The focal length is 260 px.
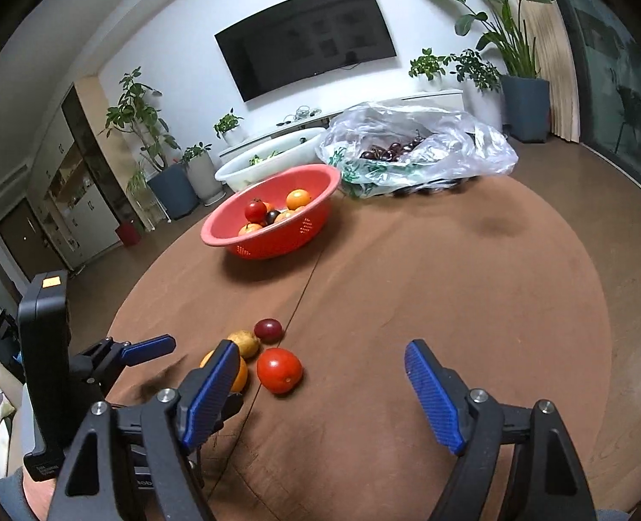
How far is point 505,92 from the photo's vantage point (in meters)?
1.274

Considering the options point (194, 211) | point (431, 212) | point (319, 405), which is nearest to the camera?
point (319, 405)

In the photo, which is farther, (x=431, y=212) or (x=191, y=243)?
(x=191, y=243)

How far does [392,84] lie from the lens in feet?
5.678

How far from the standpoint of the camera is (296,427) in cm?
14.6

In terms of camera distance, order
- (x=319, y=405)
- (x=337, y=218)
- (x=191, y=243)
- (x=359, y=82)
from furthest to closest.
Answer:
(x=359, y=82), (x=191, y=243), (x=337, y=218), (x=319, y=405)

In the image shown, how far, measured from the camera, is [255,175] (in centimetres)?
40.2

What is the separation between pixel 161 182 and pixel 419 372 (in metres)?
2.720

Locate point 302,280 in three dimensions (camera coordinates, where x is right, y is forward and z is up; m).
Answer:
(-0.019, 0.263, -0.021)

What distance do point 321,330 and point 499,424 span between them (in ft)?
0.536

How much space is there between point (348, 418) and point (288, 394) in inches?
1.92

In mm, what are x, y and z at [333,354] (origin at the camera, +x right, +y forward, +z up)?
(9, 184, -70)

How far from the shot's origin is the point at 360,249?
27.3cm

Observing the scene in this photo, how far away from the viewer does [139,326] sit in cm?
30.4

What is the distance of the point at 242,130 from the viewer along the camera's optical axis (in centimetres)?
200.9

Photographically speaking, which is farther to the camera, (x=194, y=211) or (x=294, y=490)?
(x=194, y=211)

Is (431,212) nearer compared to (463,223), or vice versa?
(463,223)

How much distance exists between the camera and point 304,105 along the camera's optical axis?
1966mm

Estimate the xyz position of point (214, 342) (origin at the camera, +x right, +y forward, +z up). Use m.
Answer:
(-0.105, 0.234, -0.080)

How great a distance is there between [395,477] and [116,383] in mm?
327

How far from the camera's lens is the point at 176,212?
7.835 feet

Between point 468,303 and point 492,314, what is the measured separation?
0.022 metres

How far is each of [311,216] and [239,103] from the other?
2.289 meters
